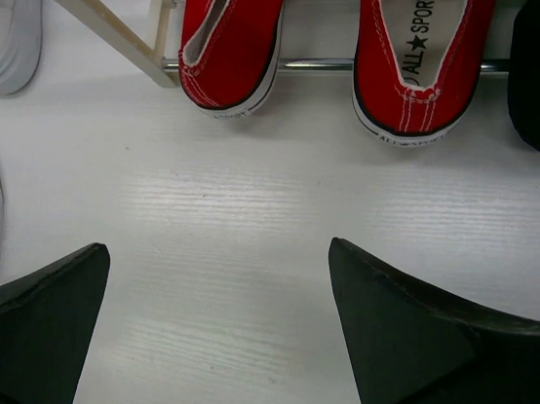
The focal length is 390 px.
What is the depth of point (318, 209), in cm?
26.9
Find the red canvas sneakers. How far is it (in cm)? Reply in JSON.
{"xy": [229, 32], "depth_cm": 20.5}
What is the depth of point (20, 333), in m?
0.088
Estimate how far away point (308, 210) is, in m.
0.271
